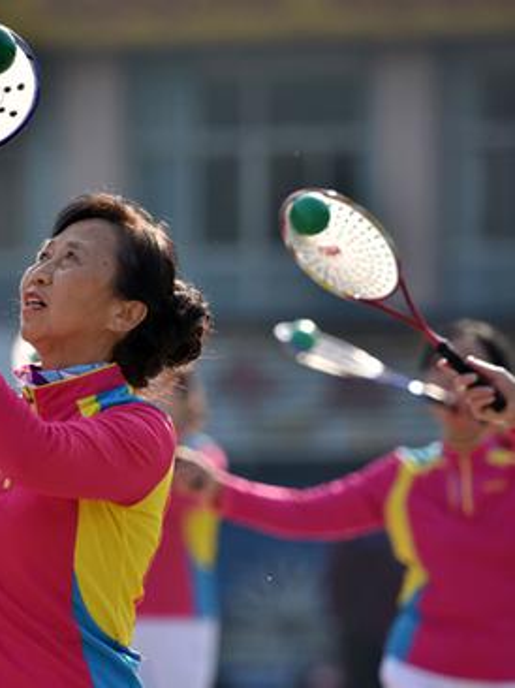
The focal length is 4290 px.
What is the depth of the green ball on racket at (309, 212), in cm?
1068.7
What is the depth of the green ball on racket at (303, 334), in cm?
1337.5
